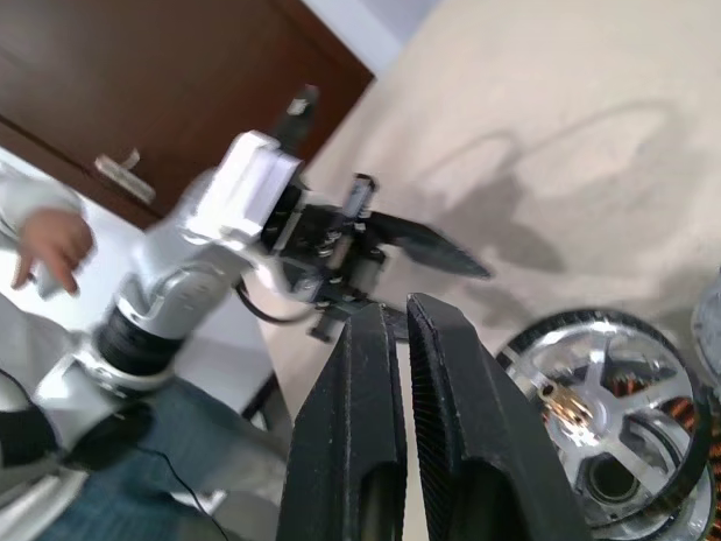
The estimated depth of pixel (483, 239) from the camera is 13 in.
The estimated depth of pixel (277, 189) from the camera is 8 in.
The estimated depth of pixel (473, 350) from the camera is 3 in.
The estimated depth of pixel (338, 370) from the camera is 3 in.
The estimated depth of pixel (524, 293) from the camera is 11 in.
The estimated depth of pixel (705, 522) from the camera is 5 in.
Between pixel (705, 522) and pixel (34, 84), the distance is 48 in.
